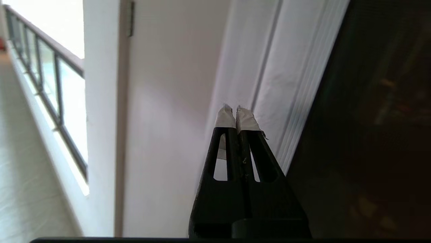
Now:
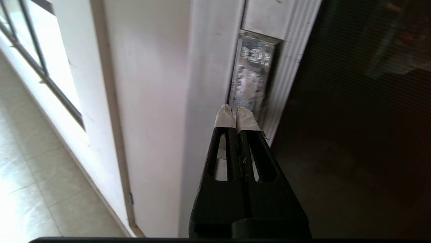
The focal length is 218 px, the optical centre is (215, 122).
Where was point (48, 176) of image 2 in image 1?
[38, 225]
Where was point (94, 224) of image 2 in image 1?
out of view
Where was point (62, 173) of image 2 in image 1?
[53, 224]
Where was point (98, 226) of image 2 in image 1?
out of view
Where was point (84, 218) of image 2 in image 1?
out of view
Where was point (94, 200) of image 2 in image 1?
out of view
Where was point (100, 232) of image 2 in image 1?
out of view
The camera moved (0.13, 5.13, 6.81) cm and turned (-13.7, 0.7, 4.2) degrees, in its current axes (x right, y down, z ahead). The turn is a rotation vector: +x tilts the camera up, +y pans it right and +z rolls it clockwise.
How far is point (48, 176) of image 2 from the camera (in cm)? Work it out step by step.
In image 1: (38, 225)
Lens distortion: small
Without the rotation = (38, 225) rotated by (13.7, -0.7, -4.2) degrees = (54, 179)
Shift in x = 54 - 48 = 6 px, too small to triangulate
Estimated depth: about 173.2 cm
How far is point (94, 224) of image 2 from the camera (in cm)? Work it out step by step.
In image 1: out of view, so can't triangulate
Estimated depth: about 145.1 cm
